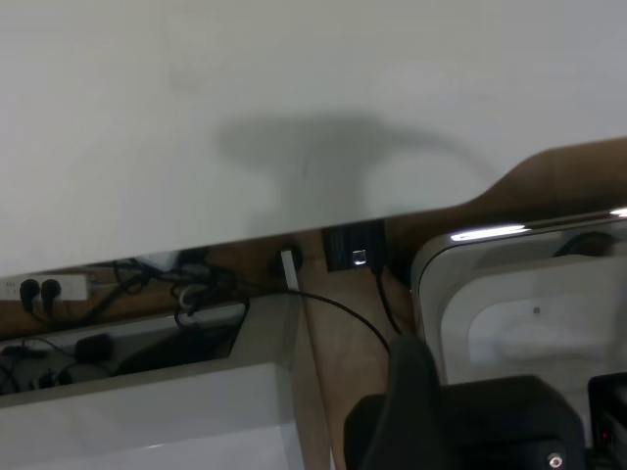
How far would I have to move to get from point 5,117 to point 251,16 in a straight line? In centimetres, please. 15.7 cm
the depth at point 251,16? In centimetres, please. 34.4 cm
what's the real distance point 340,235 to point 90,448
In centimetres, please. 52.1 cm
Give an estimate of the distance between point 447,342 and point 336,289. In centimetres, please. 43.6 cm
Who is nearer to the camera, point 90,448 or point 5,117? point 5,117
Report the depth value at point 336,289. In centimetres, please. 111.6 cm
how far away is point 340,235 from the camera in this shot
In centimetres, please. 106.3 cm
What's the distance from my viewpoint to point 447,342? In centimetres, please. 69.7 cm
